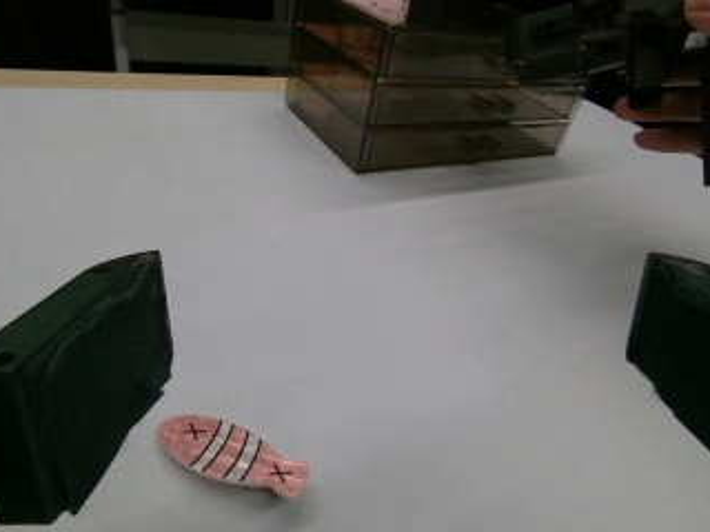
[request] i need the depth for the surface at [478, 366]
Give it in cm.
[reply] Approximately 23 centimeters.
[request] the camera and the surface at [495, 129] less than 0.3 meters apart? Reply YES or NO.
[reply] NO.
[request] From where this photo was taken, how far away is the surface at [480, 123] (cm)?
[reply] Approximately 39 centimeters.
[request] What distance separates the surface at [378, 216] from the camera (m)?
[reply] Approximately 0.32 meters.
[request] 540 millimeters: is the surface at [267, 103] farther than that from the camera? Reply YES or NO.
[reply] NO.
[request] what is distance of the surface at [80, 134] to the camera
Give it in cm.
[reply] Approximately 32 centimeters.
